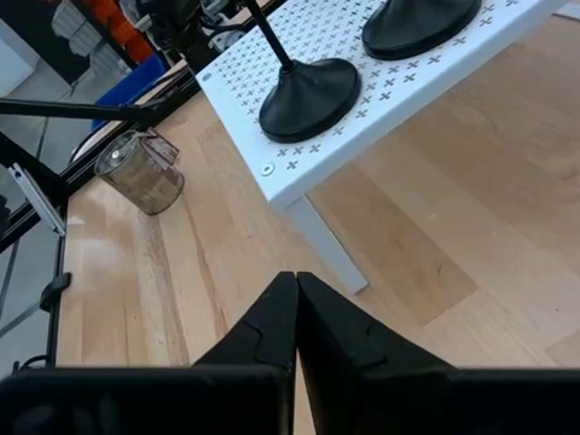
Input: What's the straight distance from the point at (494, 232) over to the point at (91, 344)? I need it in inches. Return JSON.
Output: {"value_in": 16.8}
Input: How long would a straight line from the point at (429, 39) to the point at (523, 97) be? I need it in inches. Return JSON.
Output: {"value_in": 7.0}
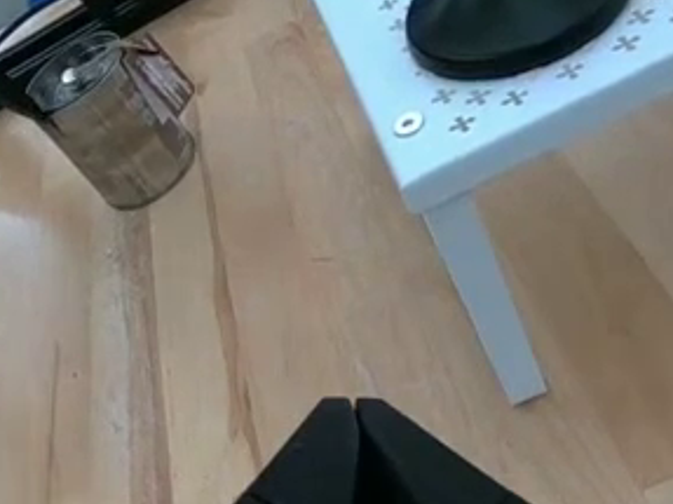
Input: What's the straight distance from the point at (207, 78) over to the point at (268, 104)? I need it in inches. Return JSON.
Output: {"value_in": 3.3}
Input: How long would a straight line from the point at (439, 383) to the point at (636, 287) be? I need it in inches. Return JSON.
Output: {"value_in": 3.6}
